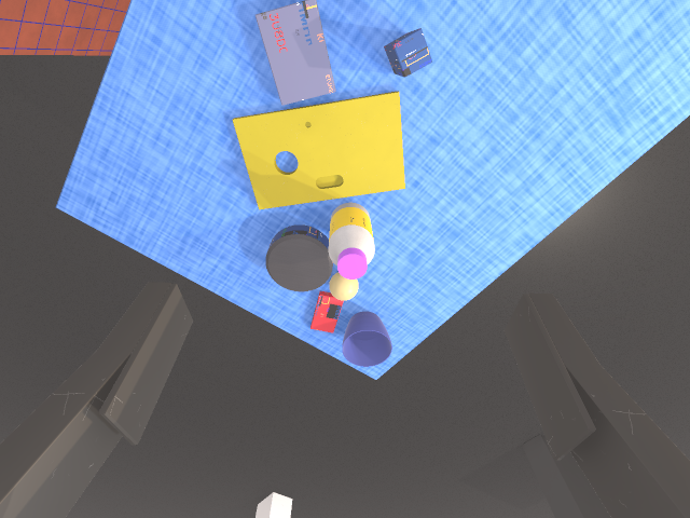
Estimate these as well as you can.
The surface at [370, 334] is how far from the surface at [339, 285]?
0.122 m
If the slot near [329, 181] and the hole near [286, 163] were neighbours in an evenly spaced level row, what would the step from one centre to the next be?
0.053 m
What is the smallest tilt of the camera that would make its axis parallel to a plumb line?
31 deg
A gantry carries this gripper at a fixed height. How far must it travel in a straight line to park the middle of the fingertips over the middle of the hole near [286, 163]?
0.074 m
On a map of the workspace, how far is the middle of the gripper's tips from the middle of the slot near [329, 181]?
0.057 m
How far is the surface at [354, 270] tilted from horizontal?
0 deg
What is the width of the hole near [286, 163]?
0.027 m
